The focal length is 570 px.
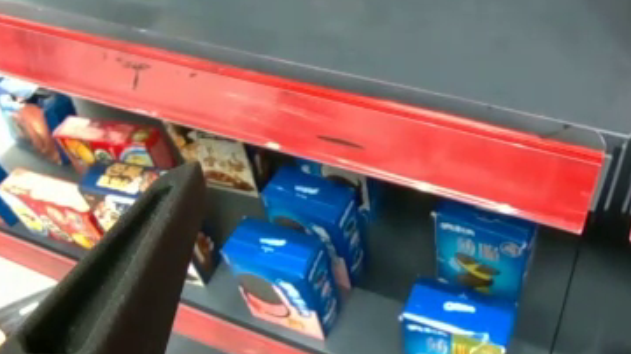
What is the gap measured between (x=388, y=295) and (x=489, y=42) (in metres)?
0.366

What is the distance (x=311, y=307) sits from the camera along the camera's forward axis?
0.558 metres

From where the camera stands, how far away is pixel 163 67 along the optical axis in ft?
1.135

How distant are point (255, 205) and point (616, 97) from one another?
493mm

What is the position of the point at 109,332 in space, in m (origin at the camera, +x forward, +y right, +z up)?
(0.083, -0.028, -0.022)

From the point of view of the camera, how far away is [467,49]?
31.9 centimetres

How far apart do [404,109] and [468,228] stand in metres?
0.272

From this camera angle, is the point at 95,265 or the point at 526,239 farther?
the point at 526,239

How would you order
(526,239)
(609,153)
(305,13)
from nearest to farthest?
1. (609,153)
2. (305,13)
3. (526,239)

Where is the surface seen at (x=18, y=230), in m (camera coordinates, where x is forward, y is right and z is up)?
(0.764, -0.366, -0.068)

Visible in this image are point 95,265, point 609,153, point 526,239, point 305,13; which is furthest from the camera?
point 526,239

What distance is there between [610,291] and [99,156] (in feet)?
2.006

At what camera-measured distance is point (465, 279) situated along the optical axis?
0.583 metres

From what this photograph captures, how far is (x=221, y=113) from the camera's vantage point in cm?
34.6

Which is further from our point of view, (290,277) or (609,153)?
(290,277)

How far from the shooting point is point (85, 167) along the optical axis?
0.758 meters

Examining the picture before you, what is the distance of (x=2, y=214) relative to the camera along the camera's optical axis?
746mm

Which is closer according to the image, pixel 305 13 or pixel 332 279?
pixel 305 13

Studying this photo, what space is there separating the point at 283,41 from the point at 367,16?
53 mm

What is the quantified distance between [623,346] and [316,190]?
13.95 inches

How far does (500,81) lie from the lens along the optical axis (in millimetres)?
300

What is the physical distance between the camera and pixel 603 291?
0.591m

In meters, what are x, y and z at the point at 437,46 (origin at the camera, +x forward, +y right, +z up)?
(0.324, 0.070, 0.074)
